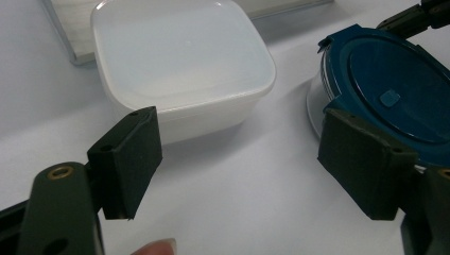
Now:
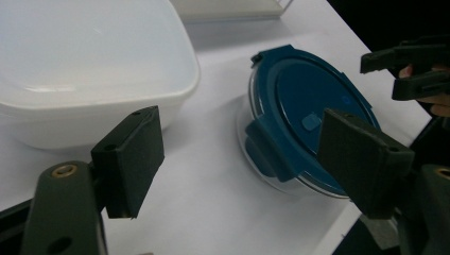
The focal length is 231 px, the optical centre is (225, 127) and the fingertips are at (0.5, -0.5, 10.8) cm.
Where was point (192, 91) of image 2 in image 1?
[271, 86]
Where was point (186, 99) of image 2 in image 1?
[266, 94]
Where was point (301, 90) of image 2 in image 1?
[375, 68]
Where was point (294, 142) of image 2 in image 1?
[374, 119]
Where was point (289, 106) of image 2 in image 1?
[364, 85]
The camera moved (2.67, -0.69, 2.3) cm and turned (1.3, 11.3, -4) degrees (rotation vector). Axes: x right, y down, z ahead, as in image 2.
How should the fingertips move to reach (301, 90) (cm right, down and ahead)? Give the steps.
Match in image 1: (375, 68)
Lens distortion: small, but the parallax is too slight for a reliable depth
Estimated depth ≈ 20.6 cm
Right of the camera = (x − centre x) × depth ÷ focal length = (301 − 225) × 20.6 ÷ 231 = 6.8 cm
Down from the camera = (y − centre y) × depth ÷ focal length = (90 − 127) × 20.6 ÷ 231 = -3.3 cm
Offset = (right, down, depth) − fingertips = (6.8, -3.3, 20.6) − (0.5, -0.5, 10.8) = (6.3, -2.8, 9.8) cm
Between the fingers? no
